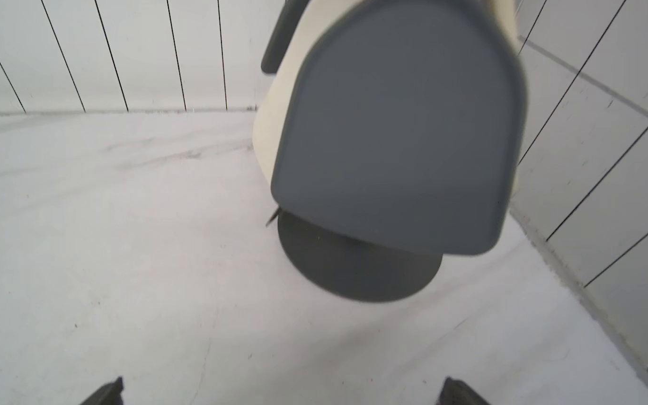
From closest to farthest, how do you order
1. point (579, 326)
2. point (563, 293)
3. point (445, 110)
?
point (445, 110), point (579, 326), point (563, 293)

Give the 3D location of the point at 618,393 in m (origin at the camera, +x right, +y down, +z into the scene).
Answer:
(0.183, 0.113, 0.223)

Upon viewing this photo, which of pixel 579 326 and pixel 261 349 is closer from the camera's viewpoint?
pixel 261 349

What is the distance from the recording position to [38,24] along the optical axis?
328 mm

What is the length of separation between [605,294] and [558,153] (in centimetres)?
13.0

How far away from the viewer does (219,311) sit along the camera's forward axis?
213 millimetres

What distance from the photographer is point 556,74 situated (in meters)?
0.364

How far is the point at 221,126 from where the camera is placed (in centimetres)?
38.1

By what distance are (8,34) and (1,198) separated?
0.204 meters

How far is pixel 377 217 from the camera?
14.5 centimetres

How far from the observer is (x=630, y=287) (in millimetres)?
299

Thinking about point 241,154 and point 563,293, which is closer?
point 563,293

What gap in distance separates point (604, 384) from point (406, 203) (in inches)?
7.82

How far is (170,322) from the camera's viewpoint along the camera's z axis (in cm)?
20.2

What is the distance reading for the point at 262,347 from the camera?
0.659ft

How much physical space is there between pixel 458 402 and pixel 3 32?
520 mm

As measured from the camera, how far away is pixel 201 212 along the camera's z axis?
277mm

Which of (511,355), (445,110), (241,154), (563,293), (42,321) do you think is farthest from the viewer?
(241,154)

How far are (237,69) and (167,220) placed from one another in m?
0.226

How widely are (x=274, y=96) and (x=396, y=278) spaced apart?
154mm

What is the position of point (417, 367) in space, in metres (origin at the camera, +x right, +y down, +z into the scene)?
(0.059, 0.100, 0.210)

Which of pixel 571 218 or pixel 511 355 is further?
pixel 571 218

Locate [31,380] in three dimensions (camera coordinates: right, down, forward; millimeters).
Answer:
(-174, 99, 162)
